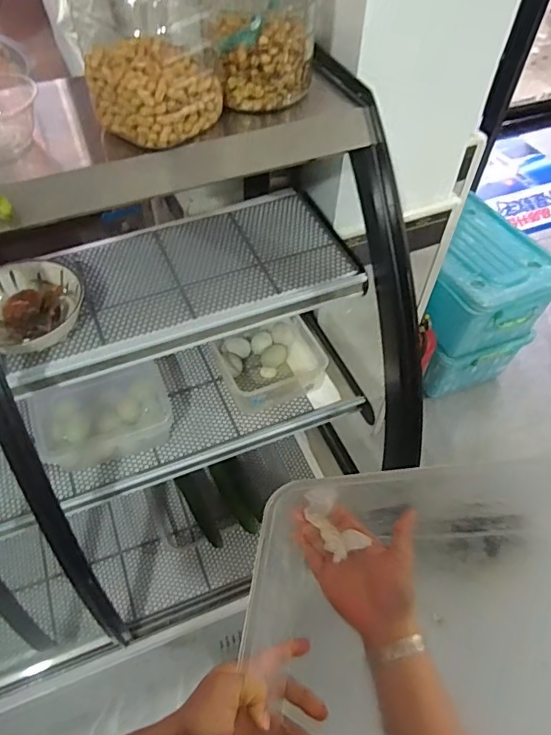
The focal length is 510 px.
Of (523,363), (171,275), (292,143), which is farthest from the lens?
(523,363)

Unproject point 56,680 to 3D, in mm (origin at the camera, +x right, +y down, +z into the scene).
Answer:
(-419, 599, 931)

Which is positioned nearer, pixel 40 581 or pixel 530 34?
pixel 40 581

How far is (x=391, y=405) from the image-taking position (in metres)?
0.964

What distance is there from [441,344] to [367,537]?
51.09 inches

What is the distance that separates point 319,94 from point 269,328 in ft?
1.544

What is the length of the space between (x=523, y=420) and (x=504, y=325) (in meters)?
0.549

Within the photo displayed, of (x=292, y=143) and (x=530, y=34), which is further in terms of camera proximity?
(x=530, y=34)

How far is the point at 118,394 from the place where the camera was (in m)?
0.994

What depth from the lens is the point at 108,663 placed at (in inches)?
37.12

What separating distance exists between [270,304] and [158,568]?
63.9 centimetres

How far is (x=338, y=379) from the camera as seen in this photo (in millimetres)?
1074

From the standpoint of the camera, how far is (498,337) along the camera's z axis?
1.742 metres

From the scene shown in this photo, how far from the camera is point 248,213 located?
3.280 ft

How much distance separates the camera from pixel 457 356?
1.752 m

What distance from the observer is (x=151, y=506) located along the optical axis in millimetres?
1149

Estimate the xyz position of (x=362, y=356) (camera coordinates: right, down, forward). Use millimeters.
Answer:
(200, -23, 1203)

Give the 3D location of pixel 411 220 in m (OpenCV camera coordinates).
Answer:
(0.277, -0.300, 1.088)

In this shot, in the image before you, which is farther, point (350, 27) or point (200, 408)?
point (200, 408)

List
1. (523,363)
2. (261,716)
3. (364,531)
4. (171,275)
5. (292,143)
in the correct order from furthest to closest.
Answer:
(523,363) → (171,275) → (292,143) → (364,531) → (261,716)

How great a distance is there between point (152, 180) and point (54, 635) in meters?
0.895

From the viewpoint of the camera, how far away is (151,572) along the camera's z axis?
1.080m

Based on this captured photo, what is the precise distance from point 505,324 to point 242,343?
0.982 m
